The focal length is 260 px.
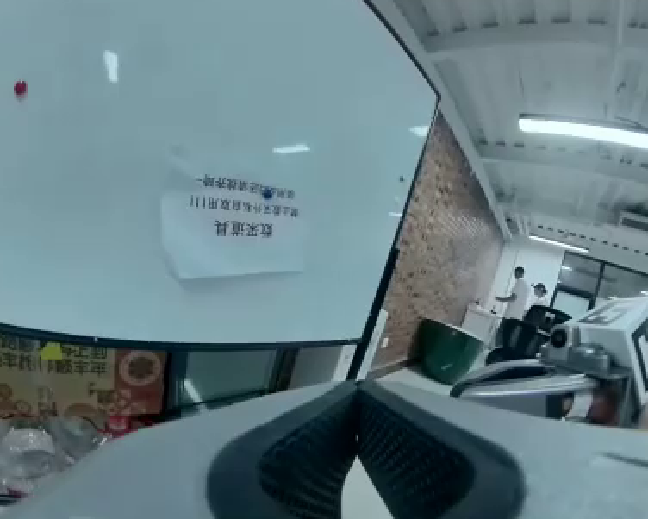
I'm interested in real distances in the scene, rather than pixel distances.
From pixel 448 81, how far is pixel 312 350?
2.573 meters

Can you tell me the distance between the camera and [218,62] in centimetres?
35.5

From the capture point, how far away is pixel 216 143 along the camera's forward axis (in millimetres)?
396

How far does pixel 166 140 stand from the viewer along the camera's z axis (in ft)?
1.140

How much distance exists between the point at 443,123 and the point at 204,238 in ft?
7.629

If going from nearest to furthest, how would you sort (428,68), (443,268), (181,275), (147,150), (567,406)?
(567,406) < (147,150) < (181,275) < (428,68) < (443,268)

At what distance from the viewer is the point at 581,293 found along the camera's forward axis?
4.167 m

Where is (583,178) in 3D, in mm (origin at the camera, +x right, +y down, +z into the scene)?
(3330, -1094, 2336)

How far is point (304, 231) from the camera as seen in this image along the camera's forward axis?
54.6 centimetres

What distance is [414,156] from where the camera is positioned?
2.383 ft

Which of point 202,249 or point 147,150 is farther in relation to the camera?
point 202,249

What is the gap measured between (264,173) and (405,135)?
0.451m

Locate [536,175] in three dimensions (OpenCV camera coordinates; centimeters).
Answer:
(296.9, -122.9, 286.6)

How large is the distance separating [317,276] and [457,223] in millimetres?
2616

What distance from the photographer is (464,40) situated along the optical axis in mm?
1362

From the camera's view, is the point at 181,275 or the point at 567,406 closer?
the point at 567,406

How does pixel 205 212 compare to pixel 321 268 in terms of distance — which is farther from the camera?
pixel 321 268

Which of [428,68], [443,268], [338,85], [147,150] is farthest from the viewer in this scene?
[443,268]

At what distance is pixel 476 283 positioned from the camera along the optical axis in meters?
3.976

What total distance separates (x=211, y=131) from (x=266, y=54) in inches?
6.95

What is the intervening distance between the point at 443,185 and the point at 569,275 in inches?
196.75

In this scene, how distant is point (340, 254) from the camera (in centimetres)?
63.0

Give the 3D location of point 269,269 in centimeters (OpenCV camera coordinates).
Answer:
(-10.7, 2.0, 51.4)
